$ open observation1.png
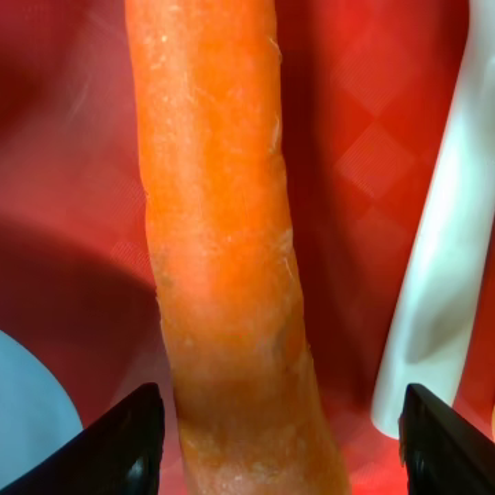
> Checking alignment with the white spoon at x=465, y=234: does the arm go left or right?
right
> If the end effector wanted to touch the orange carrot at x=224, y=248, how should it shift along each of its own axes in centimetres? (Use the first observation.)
0.9 centimeters left; 4.1 centimeters up; 0.8 centimeters back
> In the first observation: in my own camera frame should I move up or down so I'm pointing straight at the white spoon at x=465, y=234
up
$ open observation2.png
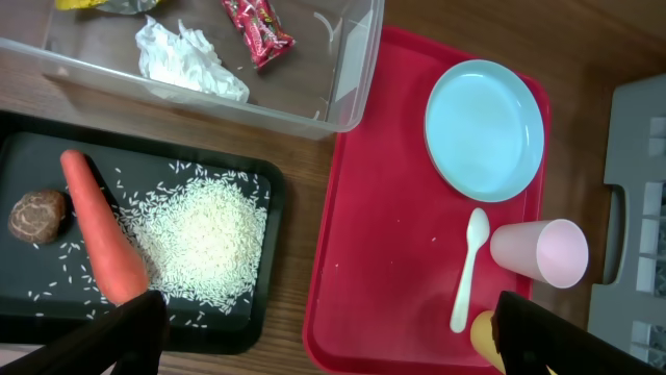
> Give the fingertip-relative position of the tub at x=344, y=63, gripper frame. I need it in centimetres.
1.1 centimeters right; 3.2 centimeters up; 33.2 centimeters forward
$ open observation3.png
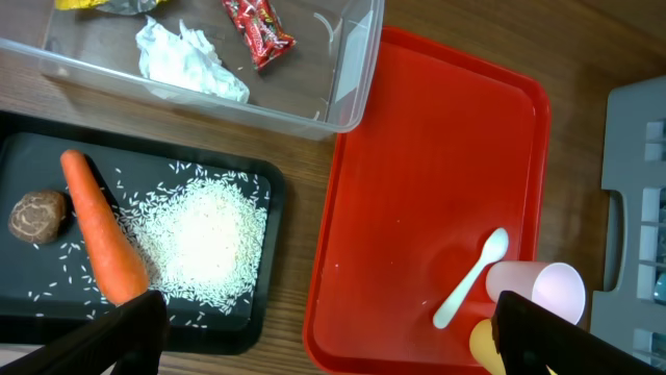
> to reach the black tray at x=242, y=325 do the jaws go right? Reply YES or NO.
NO
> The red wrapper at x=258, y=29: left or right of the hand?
left
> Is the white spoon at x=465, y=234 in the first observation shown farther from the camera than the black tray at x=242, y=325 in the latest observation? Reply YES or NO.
NO
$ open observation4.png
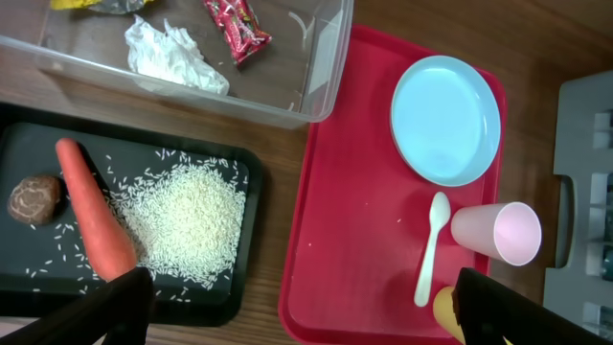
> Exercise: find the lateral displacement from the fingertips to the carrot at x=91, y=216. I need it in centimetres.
20.6 centimeters left
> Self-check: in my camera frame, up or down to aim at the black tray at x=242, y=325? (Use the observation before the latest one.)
down
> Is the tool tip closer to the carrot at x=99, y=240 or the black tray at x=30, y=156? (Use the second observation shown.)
the carrot
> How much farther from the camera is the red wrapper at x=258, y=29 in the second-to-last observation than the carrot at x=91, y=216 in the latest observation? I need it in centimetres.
5.8 centimeters
